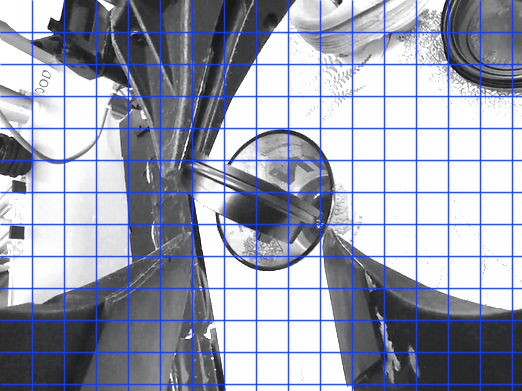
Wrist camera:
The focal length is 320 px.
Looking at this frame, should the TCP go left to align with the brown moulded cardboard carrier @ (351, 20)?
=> No
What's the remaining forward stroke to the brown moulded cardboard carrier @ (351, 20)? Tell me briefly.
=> 0.152 m along the approach axis.
